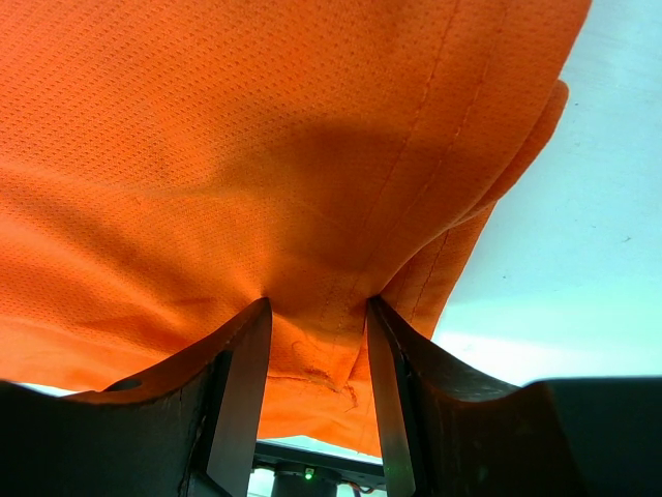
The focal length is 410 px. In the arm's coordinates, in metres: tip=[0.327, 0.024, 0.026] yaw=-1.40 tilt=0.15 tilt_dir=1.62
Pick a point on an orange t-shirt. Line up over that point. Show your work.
Orange t-shirt: at (311, 155)
Spot straight below the gripper: (319, 304)
Gap right in the picture ≈ 0.002 m
Gap up in the picture ≈ 0.068 m
Picture right, in the arm's axes = (cos(yaw), sin(yaw)) = (cos(-1.40), sin(-1.40)) = (0.170, -0.985)
Picture up, in the arm's axes = (-sin(yaw), cos(yaw)) = (0.985, 0.170)
Move = gap right * picture right + gap up * picture up = 0.002 * (0.170, -0.985) + 0.068 * (0.985, 0.170) = (0.067, 0.010) m
Goal = tip + move = (0.327, 0.024) + (0.067, 0.010) = (0.394, 0.034) m
Length of the move = sqrt(0.067^2 + 0.010^2) = 0.068 m
Lined up before moving (within 0.02 m)? 0.068 >= 0.02, so no
